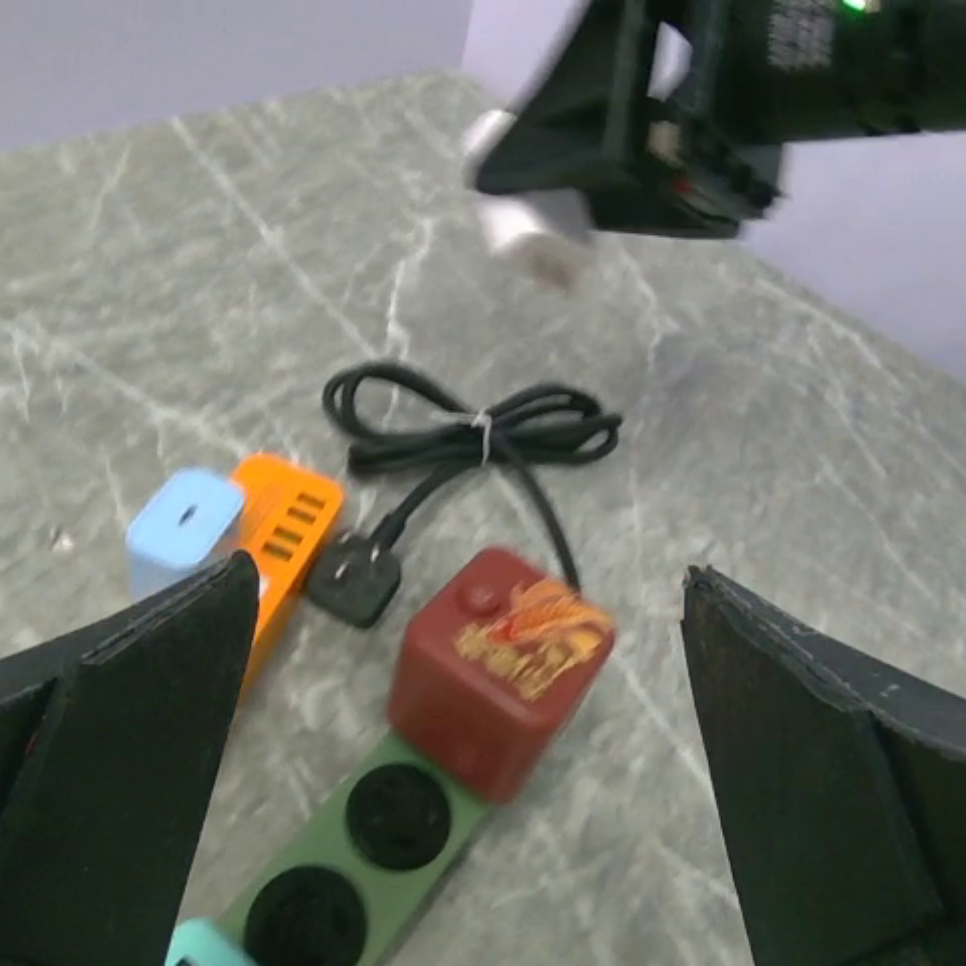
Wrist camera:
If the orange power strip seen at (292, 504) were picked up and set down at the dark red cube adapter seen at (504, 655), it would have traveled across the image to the right.
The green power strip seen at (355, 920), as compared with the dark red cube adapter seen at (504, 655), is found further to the left in the image.
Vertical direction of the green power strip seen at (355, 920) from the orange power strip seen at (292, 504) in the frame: down
